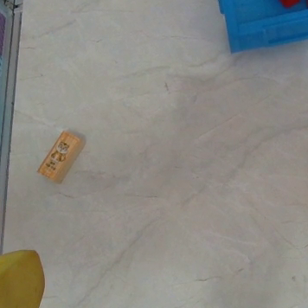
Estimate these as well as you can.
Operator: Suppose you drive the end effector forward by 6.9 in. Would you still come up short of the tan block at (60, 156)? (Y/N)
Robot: Y.
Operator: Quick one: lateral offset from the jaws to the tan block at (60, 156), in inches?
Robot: left: 6.1
